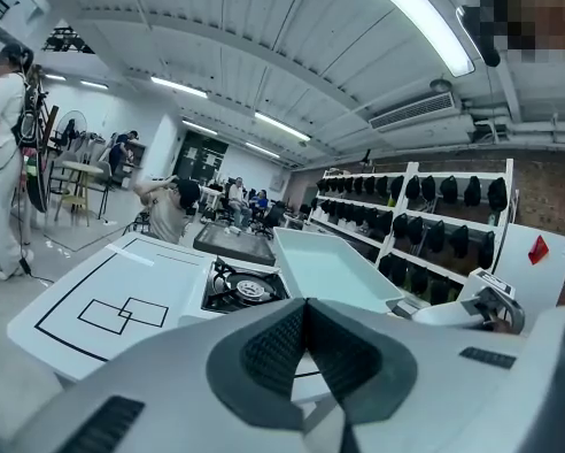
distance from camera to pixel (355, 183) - 2.37 m
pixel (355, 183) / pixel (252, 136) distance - 3.92 m
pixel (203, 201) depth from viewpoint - 5.03 m
